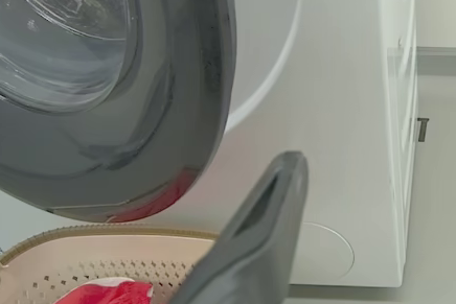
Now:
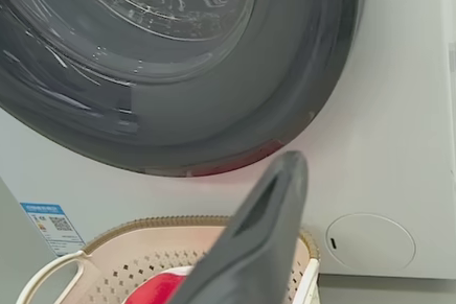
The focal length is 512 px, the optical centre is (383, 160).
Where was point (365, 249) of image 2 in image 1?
[304, 257]
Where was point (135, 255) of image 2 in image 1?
[57, 265]
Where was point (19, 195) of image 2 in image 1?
out of view
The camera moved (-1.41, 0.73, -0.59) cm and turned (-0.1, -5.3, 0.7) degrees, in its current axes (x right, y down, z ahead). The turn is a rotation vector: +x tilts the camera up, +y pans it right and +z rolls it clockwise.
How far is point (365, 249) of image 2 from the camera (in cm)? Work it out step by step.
In image 1: (304, 257)
Lens distortion: small
With the camera's turn undone = (304, 257) rotated by (0.1, 5.3, -0.7) degrees = (353, 256)
Shift in x = 353 - 365 = -12 px
Pixels from centre = 353 - 383 = -30 px
Depth = (focal length * move right - pixels from centre * move ahead) / shift = (512 * (-1.41) - (-30) * (-0.59)) / (-12) = (-721.92 - 17.7) / (-12) = -739.62 / (-12) = 61.6 cm
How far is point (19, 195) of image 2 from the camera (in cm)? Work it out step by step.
In image 1: out of view, so can't triangulate
Depth by eye ≈ 65.6 cm
